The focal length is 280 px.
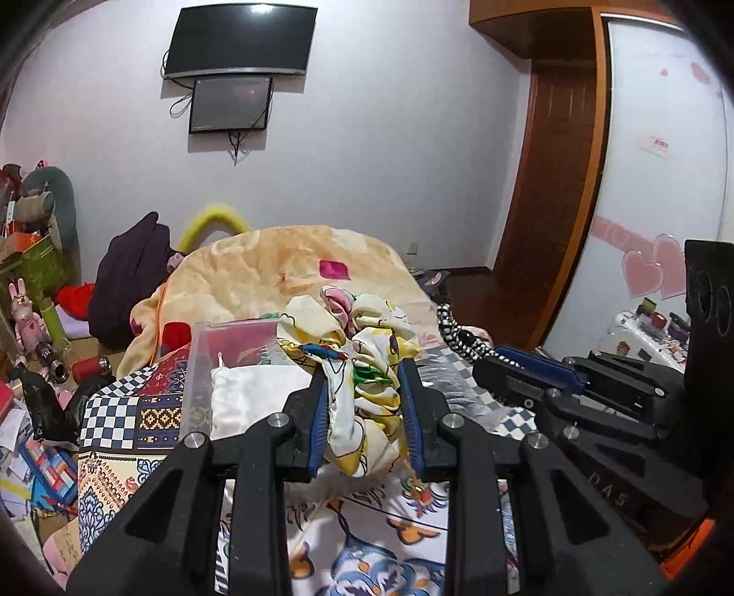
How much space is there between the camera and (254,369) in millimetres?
180

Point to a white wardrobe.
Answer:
[661, 161]

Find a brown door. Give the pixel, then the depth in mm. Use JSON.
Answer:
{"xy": [551, 184], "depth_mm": 1629}

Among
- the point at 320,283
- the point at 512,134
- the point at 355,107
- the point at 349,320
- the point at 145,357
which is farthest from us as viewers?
the point at 512,134

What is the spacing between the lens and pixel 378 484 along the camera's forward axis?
195mm

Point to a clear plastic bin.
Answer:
[202,367]

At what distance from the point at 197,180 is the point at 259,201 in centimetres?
36.4

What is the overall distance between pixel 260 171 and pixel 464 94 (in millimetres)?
1424

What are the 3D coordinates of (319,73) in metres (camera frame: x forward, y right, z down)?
(1.119, -0.247, -1.168)

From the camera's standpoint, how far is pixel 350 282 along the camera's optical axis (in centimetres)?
72.6

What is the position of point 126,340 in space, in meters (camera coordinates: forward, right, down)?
(0.543, -0.643, 0.119)

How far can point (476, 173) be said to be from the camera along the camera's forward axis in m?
1.846

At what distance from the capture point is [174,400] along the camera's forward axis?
232 millimetres

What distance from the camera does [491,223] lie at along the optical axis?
7.096ft

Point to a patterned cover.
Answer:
(119, 427)

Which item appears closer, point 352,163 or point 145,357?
point 145,357

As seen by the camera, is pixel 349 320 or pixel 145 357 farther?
pixel 145 357

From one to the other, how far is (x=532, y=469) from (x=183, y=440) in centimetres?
9.7

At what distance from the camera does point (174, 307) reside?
53.9 centimetres

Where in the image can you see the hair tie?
(459, 335)

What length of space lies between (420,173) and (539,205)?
3.174ft

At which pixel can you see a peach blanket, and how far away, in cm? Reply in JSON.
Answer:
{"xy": [275, 266], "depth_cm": 72.2}

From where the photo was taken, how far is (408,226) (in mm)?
1842
